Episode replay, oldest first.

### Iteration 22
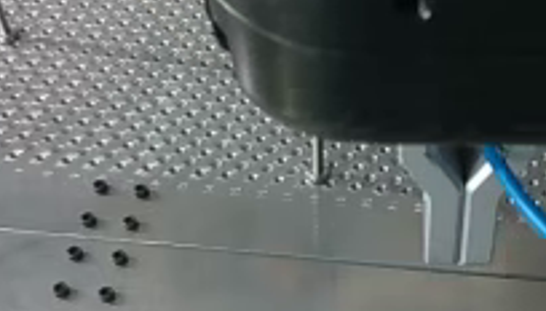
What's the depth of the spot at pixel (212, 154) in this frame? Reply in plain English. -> From the viewpoint of this photo, the spot at pixel (212, 154) is 65.3 centimetres away.
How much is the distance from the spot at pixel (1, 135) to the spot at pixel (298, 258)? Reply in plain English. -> Measured in 3D, the distance from the spot at pixel (1, 135) to the spot at pixel (298, 258) is 25.8 centimetres.
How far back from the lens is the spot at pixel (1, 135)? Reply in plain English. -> Seen from the camera, the spot at pixel (1, 135) lies at a depth of 67.3 centimetres.

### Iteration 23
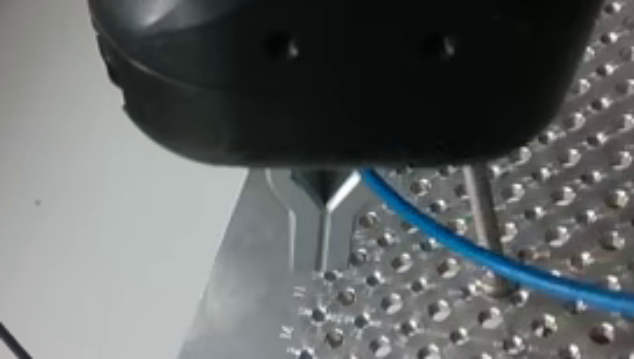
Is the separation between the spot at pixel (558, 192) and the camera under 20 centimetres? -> no
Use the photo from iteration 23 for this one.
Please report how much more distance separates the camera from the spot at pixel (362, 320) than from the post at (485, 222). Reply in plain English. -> Depth-wise, the spot at pixel (362, 320) exceeds the post at (485, 222) by 4.5 centimetres.
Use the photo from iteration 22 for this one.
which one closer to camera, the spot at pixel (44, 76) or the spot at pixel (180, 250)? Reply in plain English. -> Of the two, the spot at pixel (44, 76) and the spot at pixel (180, 250), the one nearest the camera is the spot at pixel (180, 250).

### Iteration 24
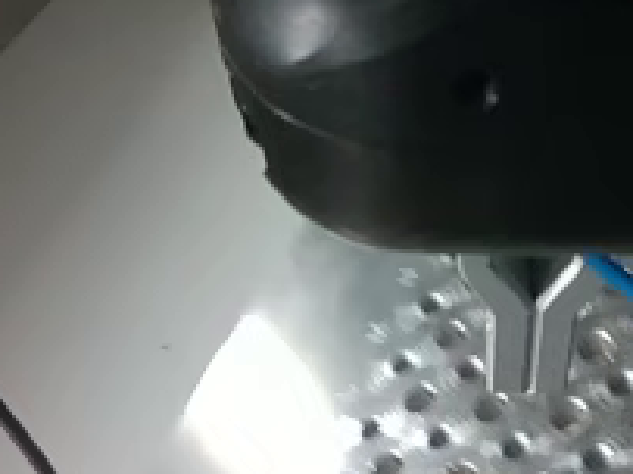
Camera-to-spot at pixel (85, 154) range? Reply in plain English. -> The distance from the camera to the spot at pixel (85, 154) comes out to 206.5 centimetres.
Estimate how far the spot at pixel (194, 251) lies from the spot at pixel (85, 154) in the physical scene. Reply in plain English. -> The segment joining the spot at pixel (85, 154) and the spot at pixel (194, 251) has a length of 54.0 centimetres.
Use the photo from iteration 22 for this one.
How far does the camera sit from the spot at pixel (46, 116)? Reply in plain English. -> The spot at pixel (46, 116) appears at a camera distance of 68.5 centimetres.
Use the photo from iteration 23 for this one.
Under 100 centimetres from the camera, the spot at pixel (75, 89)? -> no
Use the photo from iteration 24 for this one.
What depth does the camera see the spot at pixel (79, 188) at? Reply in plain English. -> The depth of the spot at pixel (79, 188) is 197.2 centimetres.
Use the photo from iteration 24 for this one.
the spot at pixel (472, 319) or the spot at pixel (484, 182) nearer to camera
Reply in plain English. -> When the spot at pixel (472, 319) and the spot at pixel (484, 182) are compared by distance to the camera, the closer is the spot at pixel (484, 182).
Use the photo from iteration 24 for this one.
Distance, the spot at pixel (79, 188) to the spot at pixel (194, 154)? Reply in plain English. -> The actual distance between the spot at pixel (79, 188) and the spot at pixel (194, 154) is close to 26.7 centimetres.
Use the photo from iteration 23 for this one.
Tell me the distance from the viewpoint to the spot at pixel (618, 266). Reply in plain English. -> The z-distance from the camera to the spot at pixel (618, 266) is 28.2 centimetres.
